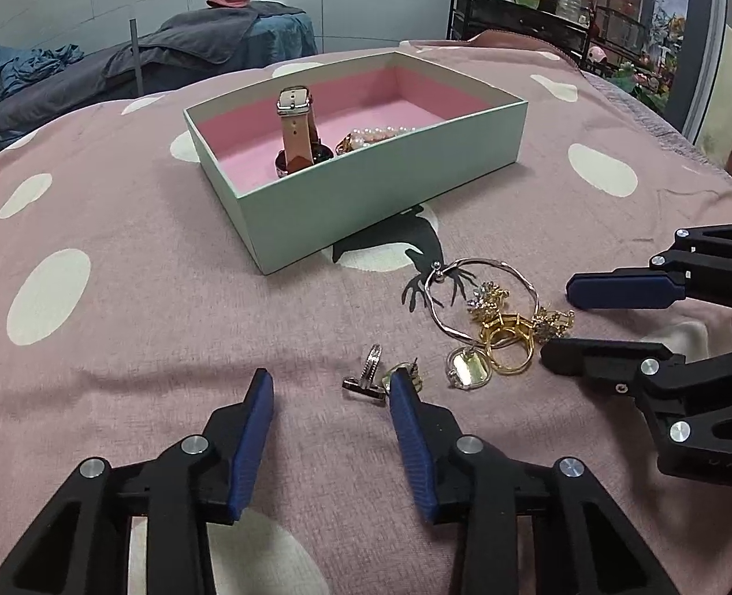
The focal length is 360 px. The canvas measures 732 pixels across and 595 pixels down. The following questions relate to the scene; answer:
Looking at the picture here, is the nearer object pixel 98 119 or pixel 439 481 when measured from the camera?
pixel 439 481

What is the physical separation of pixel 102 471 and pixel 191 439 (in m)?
0.024

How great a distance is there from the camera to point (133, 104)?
1.082 feet

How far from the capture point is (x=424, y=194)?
0.651 feet

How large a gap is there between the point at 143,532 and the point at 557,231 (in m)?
0.241

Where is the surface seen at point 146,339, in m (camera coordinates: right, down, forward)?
(-0.094, 0.019, 0.132)

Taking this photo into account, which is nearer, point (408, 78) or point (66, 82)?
point (408, 78)

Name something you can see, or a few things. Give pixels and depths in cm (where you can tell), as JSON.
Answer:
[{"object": "silver ring", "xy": [367, 375]}, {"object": "pearl bracelet", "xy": [380, 133]}, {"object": "treatment bed", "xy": [192, 45], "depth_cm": 59.0}, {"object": "pink-strapped watch", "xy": [296, 129], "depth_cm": 18.9}, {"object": "pink cloth", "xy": [100, 352], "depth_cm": 12.4}, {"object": "silver bangle", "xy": [482, 265]}]

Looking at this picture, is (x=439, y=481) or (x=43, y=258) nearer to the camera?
(x=439, y=481)

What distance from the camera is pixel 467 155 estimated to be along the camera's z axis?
196 millimetres

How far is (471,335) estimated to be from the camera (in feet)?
0.476

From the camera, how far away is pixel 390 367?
0.444 feet

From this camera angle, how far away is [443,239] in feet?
0.596

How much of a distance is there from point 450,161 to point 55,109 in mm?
1195

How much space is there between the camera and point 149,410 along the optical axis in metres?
0.112

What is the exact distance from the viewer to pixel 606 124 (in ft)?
0.952

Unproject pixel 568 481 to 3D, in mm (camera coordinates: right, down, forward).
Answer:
(47, 42, 64)

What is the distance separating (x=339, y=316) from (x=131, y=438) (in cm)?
9.9
